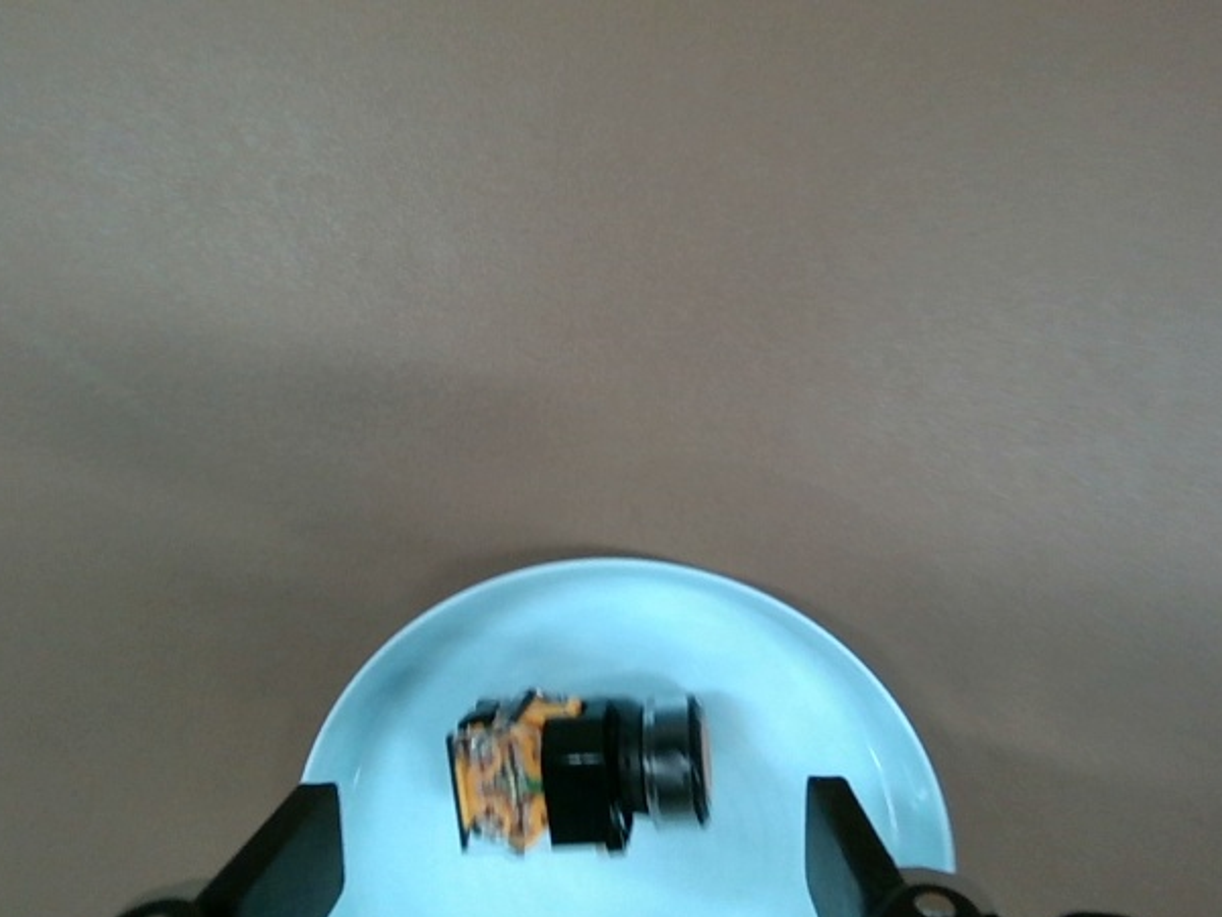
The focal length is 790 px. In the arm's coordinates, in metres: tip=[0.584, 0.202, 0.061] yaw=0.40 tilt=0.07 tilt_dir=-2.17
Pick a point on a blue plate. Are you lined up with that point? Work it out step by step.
Blue plate: at (785, 651)
Spot straight below the gripper: (602, 700)
Error right in the image ≈ 0.051 m
Error up in the image ≈ 0.009 m
Image right, in the arm's axes = (cos(yaw), sin(yaw)) = (cos(0.40), sin(0.40)) = (0.921, 0.389)
Image up, in the arm's axes = (-sin(yaw), cos(yaw)) = (-0.389, 0.921)
Move = error right × image right + error up × image up = 0.051 × (0.921, 0.389) + 0.009 × (-0.389, 0.921) = (0.043, 0.028) m
Goal = tip + move = (0.584, 0.202) + (0.043, 0.028) = (0.627, 0.230) m
Length of the move = √(0.043² + 0.028²) = 0.051 m
Lined up (within 0.02 m)? 0.051 ≥ 0.02, so no
